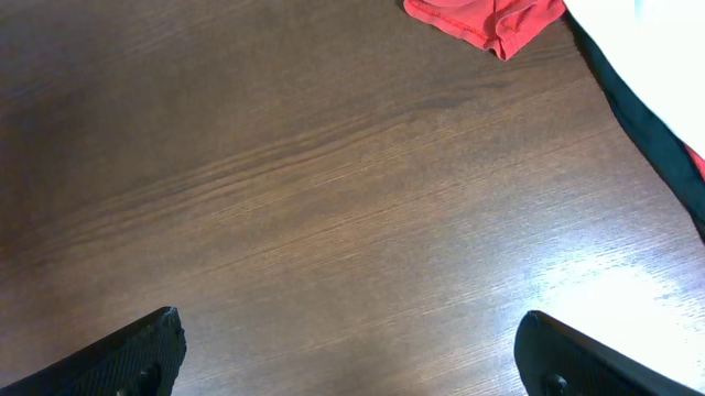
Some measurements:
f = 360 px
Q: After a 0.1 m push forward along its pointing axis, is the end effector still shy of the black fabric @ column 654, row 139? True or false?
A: true
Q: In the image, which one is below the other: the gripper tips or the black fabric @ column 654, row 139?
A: the gripper tips
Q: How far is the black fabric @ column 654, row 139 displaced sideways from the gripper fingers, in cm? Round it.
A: right: 29 cm
